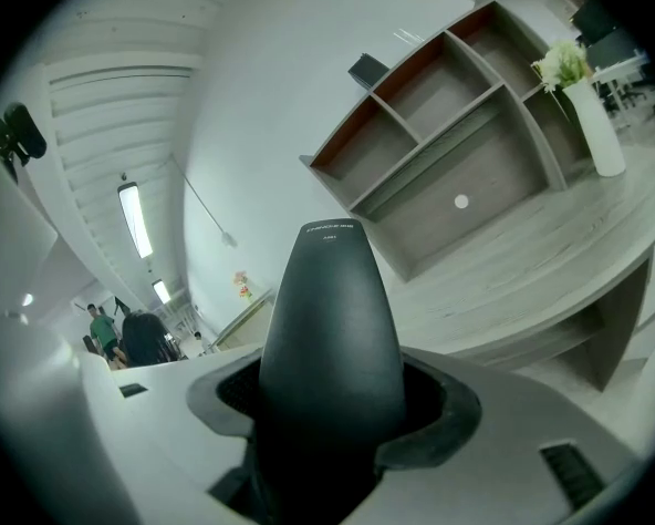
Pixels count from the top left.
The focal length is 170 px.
- Report the depth difference of point (440, 314) with respect to the black telephone handset at (331, 320). (Unit: cm)
- 25.4 cm.
- Say the depth of point (346, 183). (Unit: cm)
- I'd estimate 64.5 cm.
- Please tell me the depth of point (404, 148) as seen from the camera. (Unit: cm)
- Roughly 48.9 cm from the viewpoint.
- dist the black telephone handset at (331, 320) to point (480, 197) (cm)?
- It's about 68.3 cm.
- the depth at point (420, 327) (cm)?
- 35.6 cm, roughly.
- Can you measure point (346, 183) to point (420, 327) (cm)?
- Best guess: 58.1 cm.
- Find the real distance, not the image one, between point (404, 148) and point (440, 314). (Unit: cm)
- 54.4 cm
